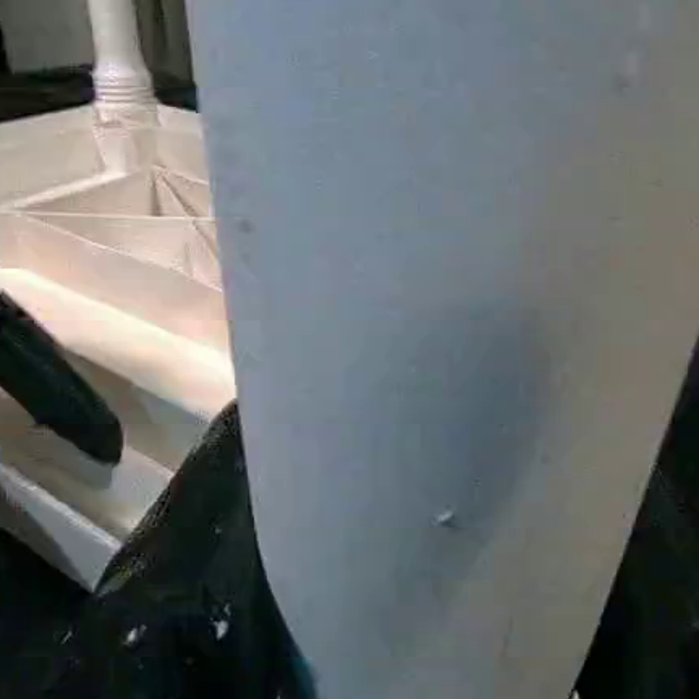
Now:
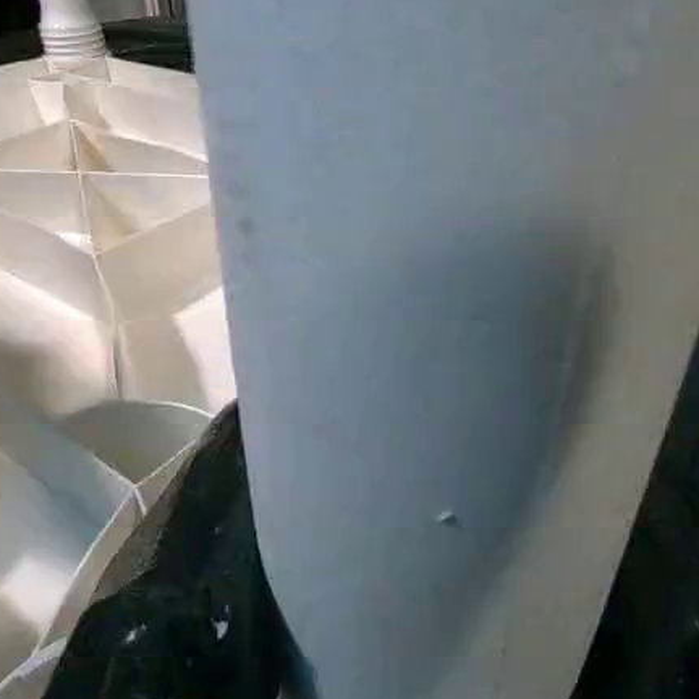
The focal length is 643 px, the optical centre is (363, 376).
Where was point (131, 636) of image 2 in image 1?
on the gripper
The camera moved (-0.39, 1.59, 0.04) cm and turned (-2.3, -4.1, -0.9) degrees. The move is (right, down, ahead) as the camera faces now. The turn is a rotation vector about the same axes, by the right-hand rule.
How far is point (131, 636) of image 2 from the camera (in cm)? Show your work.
In image 1: it moves with the camera, so can't triangulate
Depth ≈ 5.8 cm
